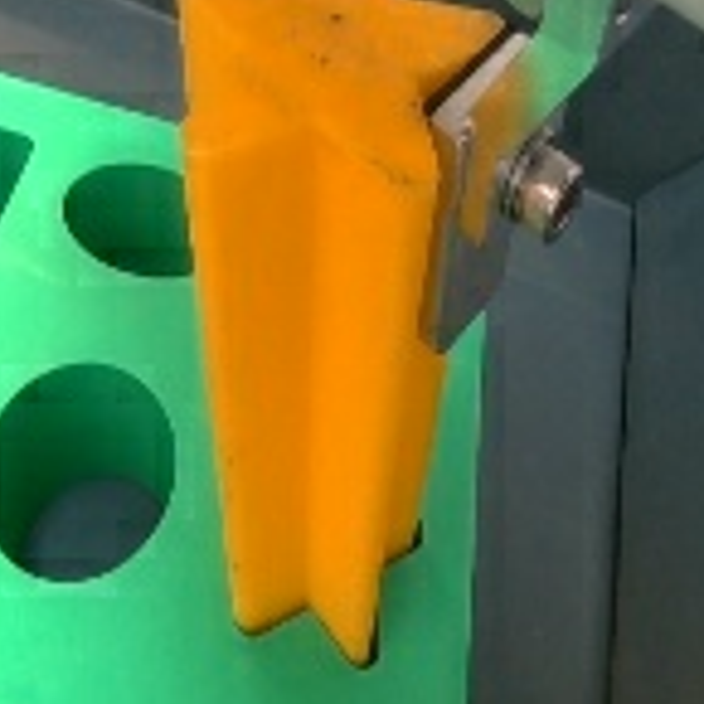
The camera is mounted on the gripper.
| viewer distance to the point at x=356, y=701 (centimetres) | 16.8 |
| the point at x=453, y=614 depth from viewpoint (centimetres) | 18.1 |
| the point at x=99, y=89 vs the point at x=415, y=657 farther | point at x=99, y=89 |
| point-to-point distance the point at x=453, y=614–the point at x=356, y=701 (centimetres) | 2.9 |
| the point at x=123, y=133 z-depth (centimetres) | 26.0 |
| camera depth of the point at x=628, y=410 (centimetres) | 29.9 |
